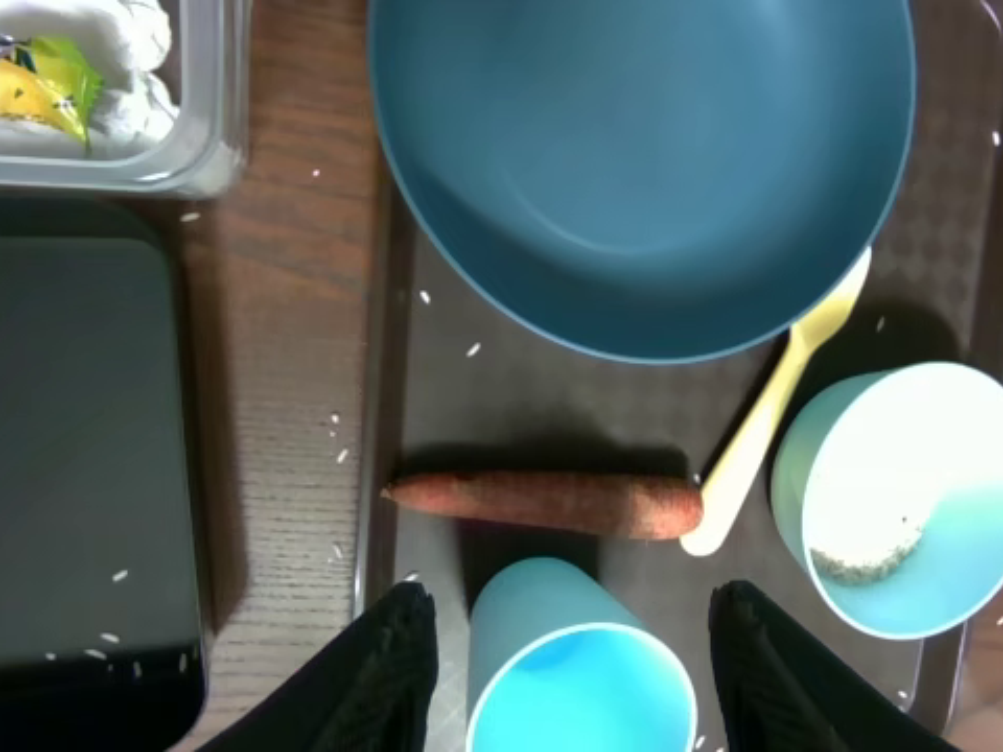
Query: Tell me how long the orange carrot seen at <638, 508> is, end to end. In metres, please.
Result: About 0.128 m
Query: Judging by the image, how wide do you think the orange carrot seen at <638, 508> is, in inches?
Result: About 0.8 in
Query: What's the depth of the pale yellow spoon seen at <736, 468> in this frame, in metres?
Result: About 0.303 m
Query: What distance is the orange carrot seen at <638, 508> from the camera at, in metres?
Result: About 0.275 m
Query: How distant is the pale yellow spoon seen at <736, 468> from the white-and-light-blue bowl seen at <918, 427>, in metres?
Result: About 0.094 m
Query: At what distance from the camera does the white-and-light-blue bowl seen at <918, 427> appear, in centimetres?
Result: About 32.0 cm
